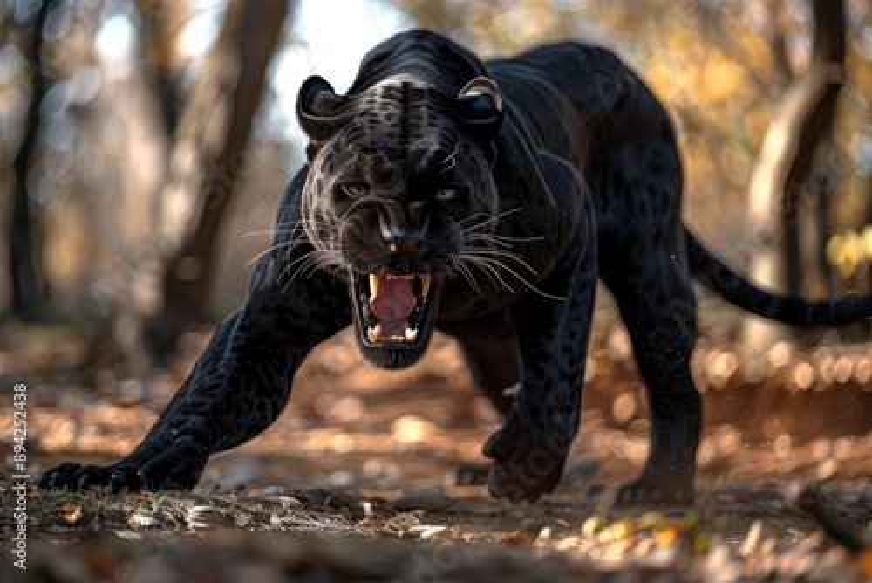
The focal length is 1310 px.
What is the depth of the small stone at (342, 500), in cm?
380.5
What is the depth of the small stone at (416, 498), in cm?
419.1
